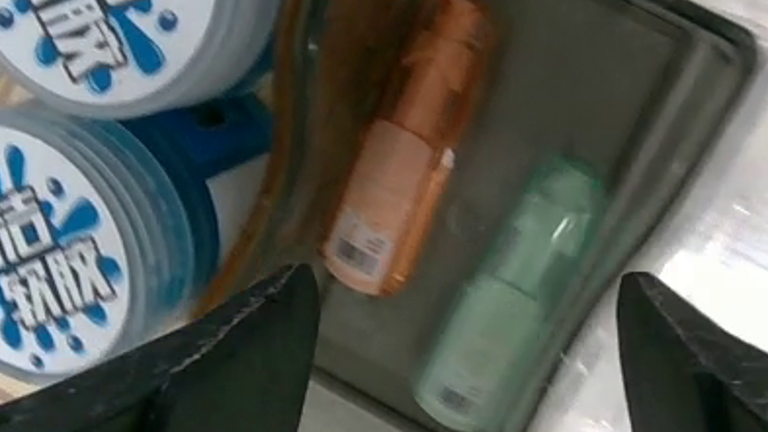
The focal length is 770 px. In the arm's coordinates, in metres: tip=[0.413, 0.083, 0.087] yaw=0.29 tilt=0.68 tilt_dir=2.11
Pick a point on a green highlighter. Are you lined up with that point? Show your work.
Green highlighter: pixel (491, 341)
Going straight down, the gripper lands at: (515, 217)
Error right in the picture: about -0.006 m
Error up in the picture: about -0.035 m
Picture right, in the arm's axes = (cos(yaw), sin(yaw)) = (cos(0.29), sin(0.29)) = (0.958, 0.286)
Picture up, in the arm's axes = (-sin(yaw), cos(yaw)) = (-0.286, 0.958)
Move = error right * picture right + error up * picture up = -0.006 * (0.958, 0.286) + (-0.035) * (-0.286, 0.958) = (0.004, -0.035) m
Goal = tip + move = (0.413, 0.083) + (0.004, -0.035) = (0.417, 0.048) m
Distance to move = sqrt(0.004^2 + (-0.035)^2) = 0.035 m
Lined up (within 0.02 m)? 0.035 >= 0.02, so no
